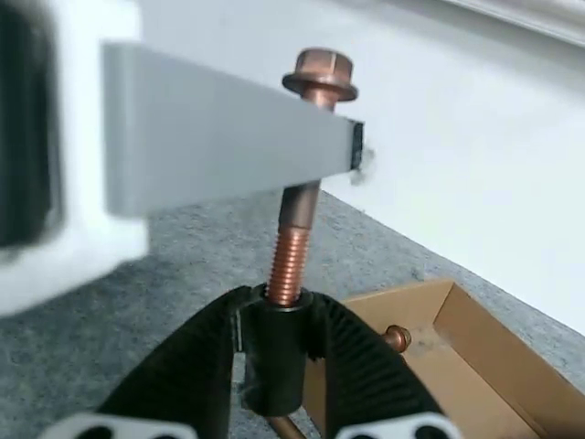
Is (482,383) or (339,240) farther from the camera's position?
(339,240)

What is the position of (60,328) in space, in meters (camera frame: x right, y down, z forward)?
(-0.147, 0.066, 0.250)

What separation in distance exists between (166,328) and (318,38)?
0.380 metres

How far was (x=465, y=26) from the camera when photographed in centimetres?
42.8

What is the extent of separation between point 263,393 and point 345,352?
35mm

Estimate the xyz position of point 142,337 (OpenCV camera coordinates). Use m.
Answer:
(-0.104, 0.075, 0.265)

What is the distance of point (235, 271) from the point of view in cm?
35.5

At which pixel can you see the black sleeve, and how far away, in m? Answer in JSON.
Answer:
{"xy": [272, 359], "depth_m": 0.114}

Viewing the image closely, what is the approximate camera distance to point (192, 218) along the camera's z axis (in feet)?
1.324

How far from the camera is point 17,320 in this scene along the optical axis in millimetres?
245

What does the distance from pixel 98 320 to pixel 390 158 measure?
36.1cm

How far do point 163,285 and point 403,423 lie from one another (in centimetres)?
26.5

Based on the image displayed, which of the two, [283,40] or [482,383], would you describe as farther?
[283,40]

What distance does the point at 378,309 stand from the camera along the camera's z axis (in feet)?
1.009

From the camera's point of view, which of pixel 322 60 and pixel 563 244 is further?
pixel 563 244

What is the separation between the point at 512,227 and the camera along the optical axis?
0.456 metres

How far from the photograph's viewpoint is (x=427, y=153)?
0.478 metres

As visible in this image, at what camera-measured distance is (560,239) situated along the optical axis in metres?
0.436
